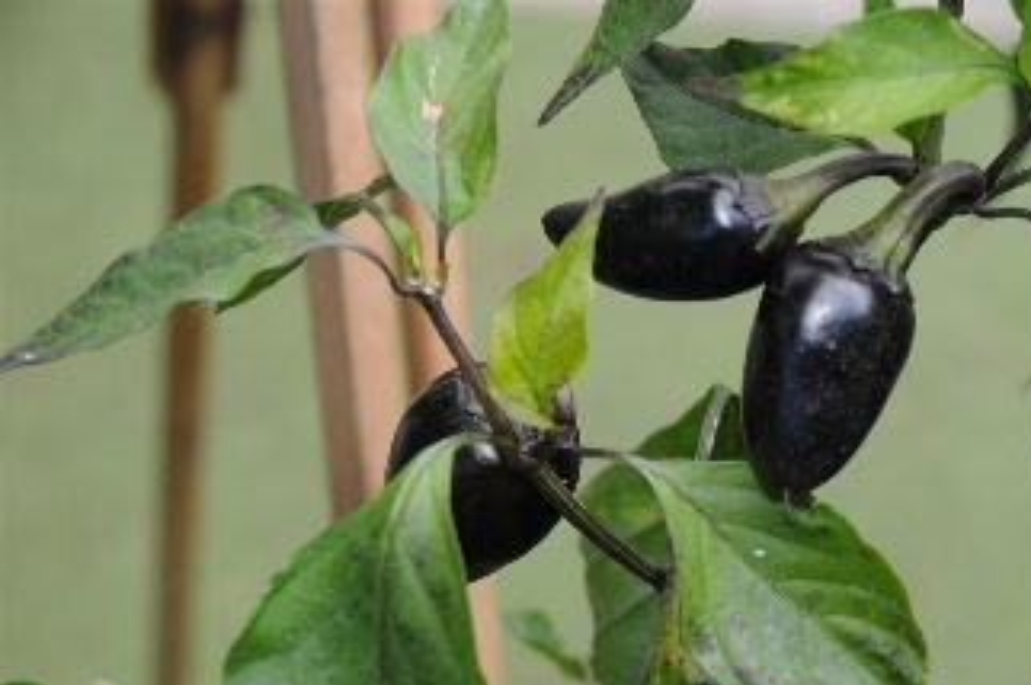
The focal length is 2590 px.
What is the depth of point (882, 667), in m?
0.378
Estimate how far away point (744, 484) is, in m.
0.385
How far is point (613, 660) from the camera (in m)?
0.503
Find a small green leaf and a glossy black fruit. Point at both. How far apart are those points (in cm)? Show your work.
Small green leaf: at (798, 612), depth ≈ 38.0 cm
Glossy black fruit: at (481, 475), depth ≈ 38.5 cm
Gap across the image ≈ 5.1 cm
Depth gap = 38.5 - 38.0 = 0.5 cm
Distance = sqrt(gap across the image^2 + depth gap^2) = sqrt(5.1^2 + 0.5^2) = 5.1 cm
